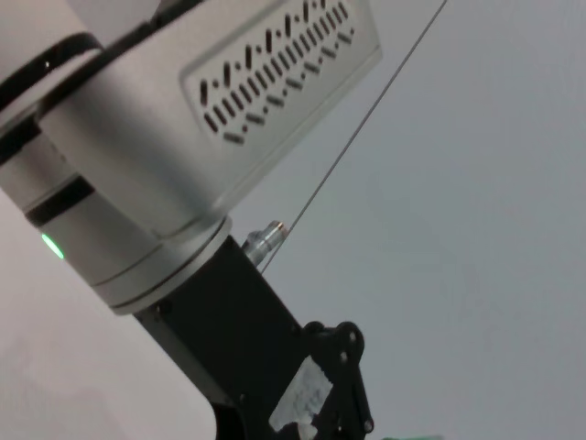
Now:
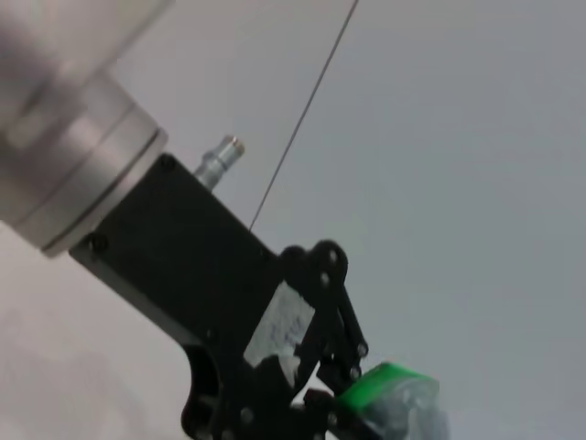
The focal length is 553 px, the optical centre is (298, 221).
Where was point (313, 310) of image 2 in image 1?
[331, 384]
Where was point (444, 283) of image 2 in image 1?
[430, 361]
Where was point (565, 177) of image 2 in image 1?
[552, 277]
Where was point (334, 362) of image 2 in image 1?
[342, 435]
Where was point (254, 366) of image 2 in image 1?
[276, 431]
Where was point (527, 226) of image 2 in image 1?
[514, 318]
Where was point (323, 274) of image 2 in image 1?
[343, 353]
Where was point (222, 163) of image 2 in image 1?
[268, 244]
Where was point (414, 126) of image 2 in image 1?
[417, 209]
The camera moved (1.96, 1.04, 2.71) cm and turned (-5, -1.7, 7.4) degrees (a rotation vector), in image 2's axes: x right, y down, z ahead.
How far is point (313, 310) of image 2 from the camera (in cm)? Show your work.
In image 1: (331, 384)
Lens distortion: small
Corrected for the turn = (331, 384) rotated by (5, 1.7, -7.4) degrees = (364, 327)
Parallax in x = 364 - 313 = 51 px
Pixels from centre = 364 - 298 = 66 px
Depth = (focal length * move right - pixels from centre * move ahead) / parallax = (553 * 1.96 - 66 * 2.71) / 51 = (1083.88 - 178.86) / 51 = 905.02 / 51 = 17.7 cm
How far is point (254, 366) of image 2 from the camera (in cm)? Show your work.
In image 1: (276, 431)
Lens distortion: small
Corrected for the turn = (276, 431) rotated by (5, 1.7, -7.4) degrees = (316, 378)
Parallax in x = 316 - 254 = 62 px
Pixels from centre = 316 - 298 = 18 px
Depth = (focal length * move right - pixels from centre * move ahead) / parallax = (553 * 1.96 - 18 * 2.71) / 62 = (1083.88 - 48.78) / 62 = 1035.1 / 62 = 16.7 cm
